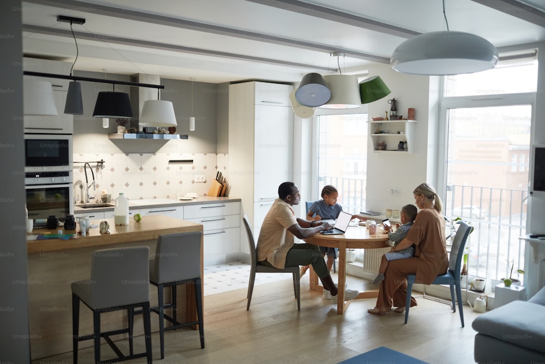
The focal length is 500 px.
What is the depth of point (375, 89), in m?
4.121
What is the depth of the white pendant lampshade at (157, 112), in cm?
411.3
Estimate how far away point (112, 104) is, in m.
3.801
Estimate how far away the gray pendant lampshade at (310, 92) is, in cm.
389.6
